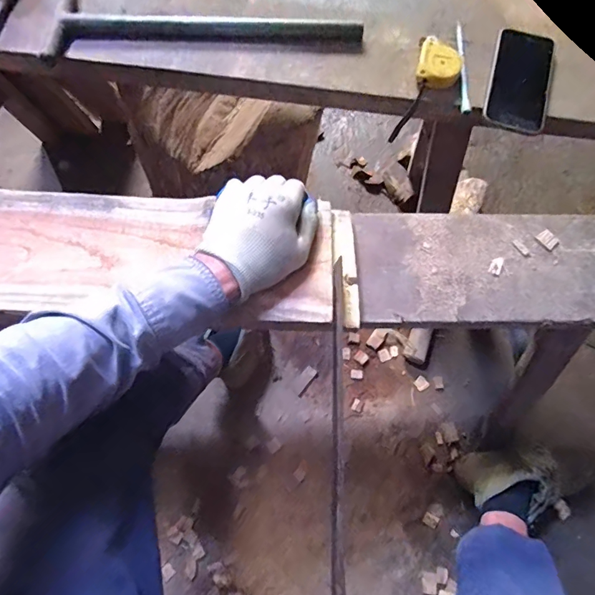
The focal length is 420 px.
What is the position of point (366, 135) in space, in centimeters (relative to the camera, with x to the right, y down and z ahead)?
(18.4, -43.3, 112.3)

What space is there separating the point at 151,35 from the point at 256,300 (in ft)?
1.374

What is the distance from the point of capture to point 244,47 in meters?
0.568

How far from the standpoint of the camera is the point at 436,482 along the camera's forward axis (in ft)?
2.635

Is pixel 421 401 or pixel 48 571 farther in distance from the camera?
pixel 421 401

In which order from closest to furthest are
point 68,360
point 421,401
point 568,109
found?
point 68,360 → point 568,109 → point 421,401

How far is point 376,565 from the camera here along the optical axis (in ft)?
2.472

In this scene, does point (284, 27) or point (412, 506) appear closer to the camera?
point (284, 27)

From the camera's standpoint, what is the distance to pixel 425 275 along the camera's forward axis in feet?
1.500

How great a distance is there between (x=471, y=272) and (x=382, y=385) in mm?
470

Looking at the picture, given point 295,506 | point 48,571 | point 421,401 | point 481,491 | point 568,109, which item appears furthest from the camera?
point 421,401

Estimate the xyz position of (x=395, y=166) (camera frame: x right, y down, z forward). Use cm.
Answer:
(25.1, -33.6, 108.2)

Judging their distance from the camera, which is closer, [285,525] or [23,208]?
[23,208]

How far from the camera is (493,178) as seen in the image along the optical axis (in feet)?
3.612

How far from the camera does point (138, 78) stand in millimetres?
656

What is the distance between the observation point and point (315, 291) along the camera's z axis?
1.344 feet

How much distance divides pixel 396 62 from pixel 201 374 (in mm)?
508

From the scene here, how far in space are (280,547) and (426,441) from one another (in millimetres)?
341

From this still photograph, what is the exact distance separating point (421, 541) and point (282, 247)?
2.201ft

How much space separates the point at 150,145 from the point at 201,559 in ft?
2.387

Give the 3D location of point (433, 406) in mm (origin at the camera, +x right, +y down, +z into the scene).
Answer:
(281, 224, 868)

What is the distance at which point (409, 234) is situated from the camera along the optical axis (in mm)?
475

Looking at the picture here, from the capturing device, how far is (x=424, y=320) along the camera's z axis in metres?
0.438
